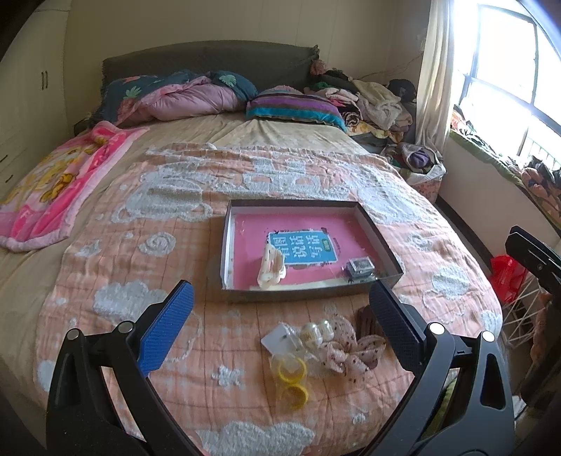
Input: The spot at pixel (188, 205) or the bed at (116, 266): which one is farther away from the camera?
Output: The spot at pixel (188, 205)
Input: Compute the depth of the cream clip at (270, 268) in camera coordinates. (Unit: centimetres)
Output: 32.9 centimetres
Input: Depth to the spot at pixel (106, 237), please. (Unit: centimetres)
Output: 35.7 centimetres
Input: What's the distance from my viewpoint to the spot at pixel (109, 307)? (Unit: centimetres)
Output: 24.6 centimetres
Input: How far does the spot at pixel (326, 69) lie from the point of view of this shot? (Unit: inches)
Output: 65.6 inches
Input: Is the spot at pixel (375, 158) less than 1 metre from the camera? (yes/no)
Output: Yes
